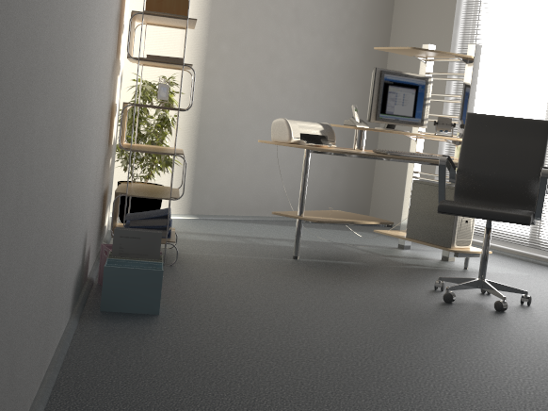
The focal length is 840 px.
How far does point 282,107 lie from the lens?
7243mm

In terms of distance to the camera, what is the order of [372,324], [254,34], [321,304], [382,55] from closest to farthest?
[372,324] < [321,304] < [254,34] < [382,55]

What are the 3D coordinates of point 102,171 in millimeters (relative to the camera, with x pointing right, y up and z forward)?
(-889, 179, 4376)

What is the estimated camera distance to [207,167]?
22.7ft

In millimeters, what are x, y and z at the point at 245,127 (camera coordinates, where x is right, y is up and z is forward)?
(-241, 656, 7064)

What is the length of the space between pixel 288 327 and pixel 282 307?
371 millimetres

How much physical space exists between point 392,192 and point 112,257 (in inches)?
173

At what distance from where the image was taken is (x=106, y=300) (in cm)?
355

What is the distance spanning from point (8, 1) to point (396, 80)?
4567 millimetres

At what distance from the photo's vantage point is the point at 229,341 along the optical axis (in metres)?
3.28

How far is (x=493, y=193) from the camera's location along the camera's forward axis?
4760 mm

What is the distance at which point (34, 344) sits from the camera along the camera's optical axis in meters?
2.27

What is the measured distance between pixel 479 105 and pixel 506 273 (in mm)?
1850

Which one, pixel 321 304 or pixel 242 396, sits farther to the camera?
pixel 321 304

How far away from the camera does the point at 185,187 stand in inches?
269

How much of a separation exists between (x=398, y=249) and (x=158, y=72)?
2.31 meters

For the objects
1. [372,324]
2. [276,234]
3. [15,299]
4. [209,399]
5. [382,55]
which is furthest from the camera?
[382,55]

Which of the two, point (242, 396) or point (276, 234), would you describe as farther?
point (276, 234)

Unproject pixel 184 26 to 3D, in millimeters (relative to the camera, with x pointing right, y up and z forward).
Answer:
(-542, 1079, 5069)

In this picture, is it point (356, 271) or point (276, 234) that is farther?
point (276, 234)

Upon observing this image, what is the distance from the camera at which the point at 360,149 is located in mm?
5625

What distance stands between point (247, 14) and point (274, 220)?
177 centimetres

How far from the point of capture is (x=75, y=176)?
117 inches
